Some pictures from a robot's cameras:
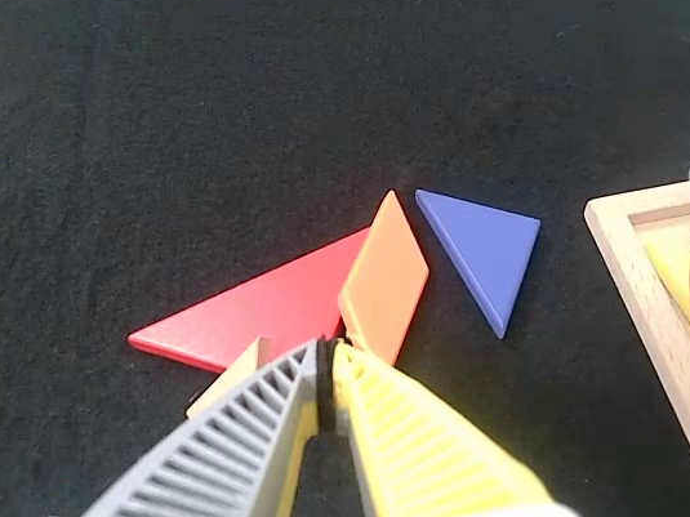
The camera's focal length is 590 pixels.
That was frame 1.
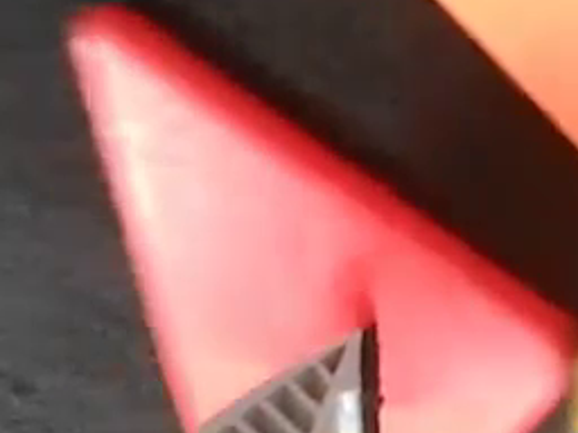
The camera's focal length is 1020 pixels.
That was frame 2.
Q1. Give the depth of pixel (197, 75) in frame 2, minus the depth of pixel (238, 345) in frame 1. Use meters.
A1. -0.089

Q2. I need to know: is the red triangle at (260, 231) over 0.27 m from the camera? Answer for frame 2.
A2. no

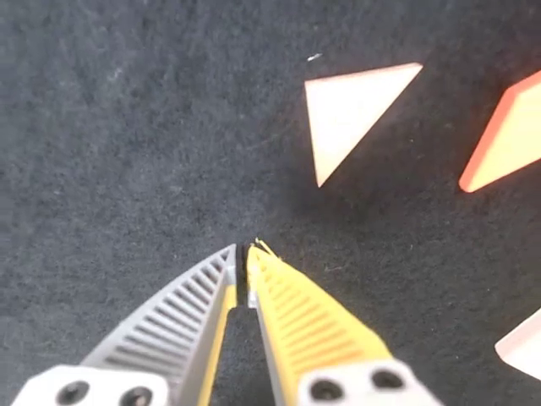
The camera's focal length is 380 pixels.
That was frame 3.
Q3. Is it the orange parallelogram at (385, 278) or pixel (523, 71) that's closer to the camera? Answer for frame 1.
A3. orange parallelogram at (385, 278)

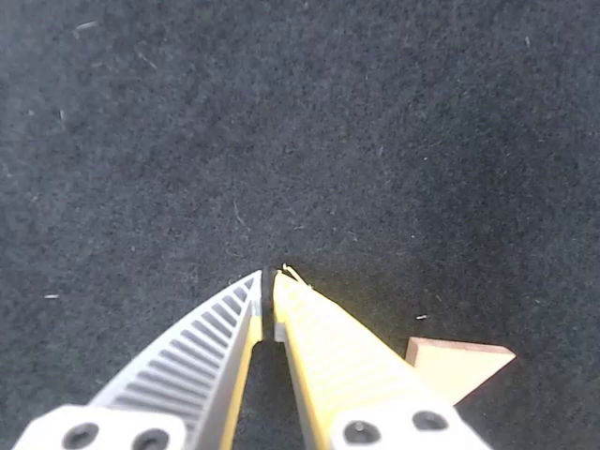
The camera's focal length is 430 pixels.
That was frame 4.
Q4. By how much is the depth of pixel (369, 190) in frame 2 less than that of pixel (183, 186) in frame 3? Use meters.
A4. 0.029

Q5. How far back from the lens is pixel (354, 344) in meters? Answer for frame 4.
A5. 0.097

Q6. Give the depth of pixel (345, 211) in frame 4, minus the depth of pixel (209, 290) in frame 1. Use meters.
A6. -0.079

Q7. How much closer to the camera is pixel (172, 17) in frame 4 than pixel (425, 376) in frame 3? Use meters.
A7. 0.070

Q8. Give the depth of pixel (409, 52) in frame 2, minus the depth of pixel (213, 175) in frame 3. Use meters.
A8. -0.034

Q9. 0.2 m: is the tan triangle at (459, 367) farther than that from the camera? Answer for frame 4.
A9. no

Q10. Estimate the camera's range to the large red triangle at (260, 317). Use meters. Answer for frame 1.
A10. 0.202

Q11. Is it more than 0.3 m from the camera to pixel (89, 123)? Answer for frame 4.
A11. no

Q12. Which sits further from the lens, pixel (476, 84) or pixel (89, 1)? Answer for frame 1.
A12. pixel (89, 1)

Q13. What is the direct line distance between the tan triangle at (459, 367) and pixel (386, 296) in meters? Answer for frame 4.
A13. 0.031

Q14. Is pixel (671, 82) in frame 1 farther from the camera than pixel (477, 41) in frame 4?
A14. yes

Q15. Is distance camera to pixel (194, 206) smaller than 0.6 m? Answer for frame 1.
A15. yes

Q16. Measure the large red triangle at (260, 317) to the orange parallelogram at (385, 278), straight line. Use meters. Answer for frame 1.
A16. 0.045

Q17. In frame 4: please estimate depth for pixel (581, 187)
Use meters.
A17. 0.142

